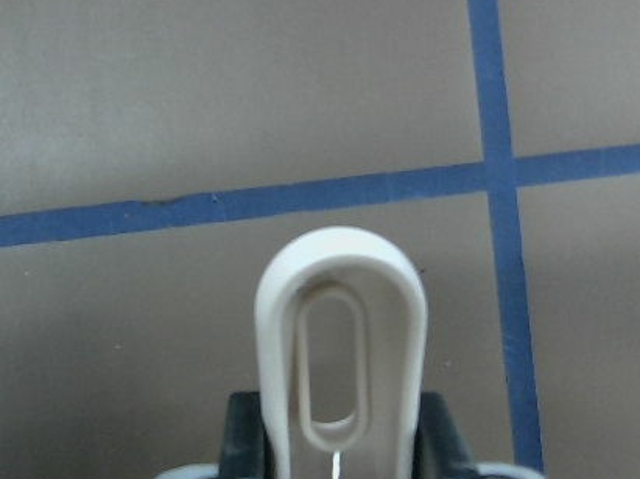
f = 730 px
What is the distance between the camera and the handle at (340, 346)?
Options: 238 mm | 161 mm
238 mm
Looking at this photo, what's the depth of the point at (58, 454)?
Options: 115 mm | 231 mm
231 mm
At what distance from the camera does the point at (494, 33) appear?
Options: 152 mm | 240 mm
240 mm
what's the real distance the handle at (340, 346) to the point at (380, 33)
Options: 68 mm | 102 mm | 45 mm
102 mm
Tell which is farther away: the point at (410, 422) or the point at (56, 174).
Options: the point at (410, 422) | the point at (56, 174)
the point at (56, 174)
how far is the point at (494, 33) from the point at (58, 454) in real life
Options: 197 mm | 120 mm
197 mm
